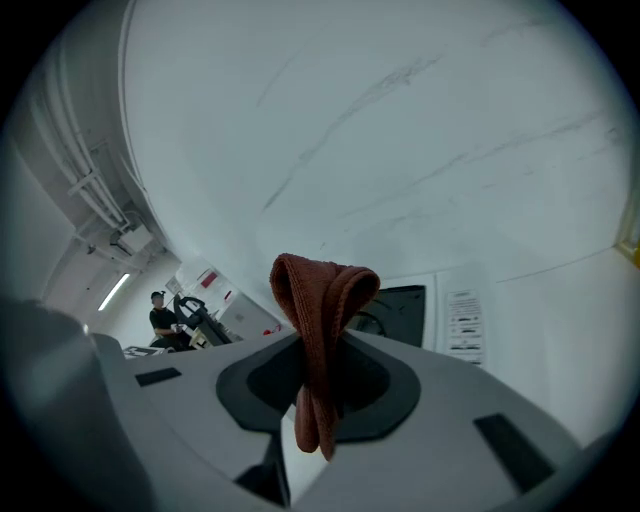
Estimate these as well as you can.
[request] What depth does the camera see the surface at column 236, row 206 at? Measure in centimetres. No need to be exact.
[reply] Its depth is about 34 cm.
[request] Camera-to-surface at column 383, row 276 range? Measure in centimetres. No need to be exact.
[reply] It's about 28 cm away.
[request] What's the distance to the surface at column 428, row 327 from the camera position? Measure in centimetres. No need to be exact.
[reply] That's 14 cm.
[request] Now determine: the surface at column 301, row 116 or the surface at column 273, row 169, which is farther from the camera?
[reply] The more distant is the surface at column 273, row 169.
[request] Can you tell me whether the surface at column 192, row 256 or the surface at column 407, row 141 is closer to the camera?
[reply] The surface at column 407, row 141 is nearer the lens.
